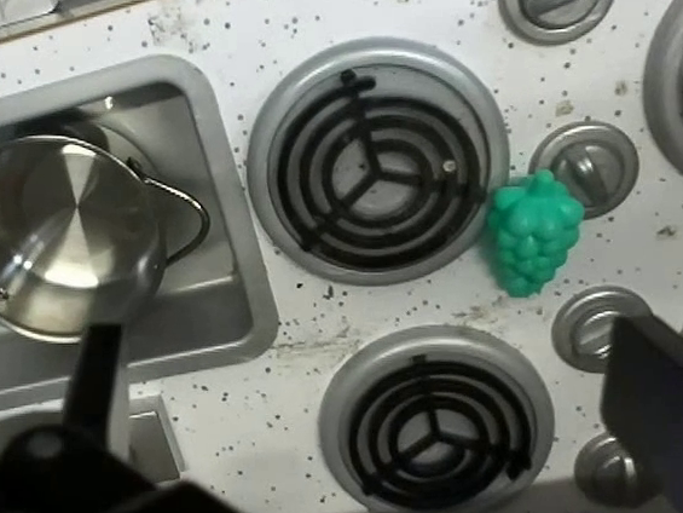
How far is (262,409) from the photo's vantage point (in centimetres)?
53.9

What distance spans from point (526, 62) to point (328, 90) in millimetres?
98

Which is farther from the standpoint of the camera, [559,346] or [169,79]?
[559,346]

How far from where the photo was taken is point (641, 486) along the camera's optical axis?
55.4 cm

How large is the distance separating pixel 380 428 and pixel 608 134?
0.674 feet

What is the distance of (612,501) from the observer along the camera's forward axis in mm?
557

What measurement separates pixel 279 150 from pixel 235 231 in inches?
2.13

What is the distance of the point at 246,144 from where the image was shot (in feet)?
1.541

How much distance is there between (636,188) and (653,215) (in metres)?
0.019

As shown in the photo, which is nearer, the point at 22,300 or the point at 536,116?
the point at 536,116

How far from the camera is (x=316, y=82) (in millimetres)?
449

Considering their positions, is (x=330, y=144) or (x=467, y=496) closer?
(x=330, y=144)

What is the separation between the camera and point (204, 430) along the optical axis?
544 mm

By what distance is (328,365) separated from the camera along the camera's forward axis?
0.527 meters

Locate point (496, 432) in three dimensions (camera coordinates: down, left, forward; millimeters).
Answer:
(101, -87, 528)

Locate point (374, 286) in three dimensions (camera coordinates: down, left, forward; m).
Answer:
(0.017, -0.017, 0.507)

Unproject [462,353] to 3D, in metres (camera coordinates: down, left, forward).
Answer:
(0.055, -0.066, 0.513)

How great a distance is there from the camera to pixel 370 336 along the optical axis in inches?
20.50

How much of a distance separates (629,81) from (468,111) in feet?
0.257

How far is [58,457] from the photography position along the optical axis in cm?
10.5

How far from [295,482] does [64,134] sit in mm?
257
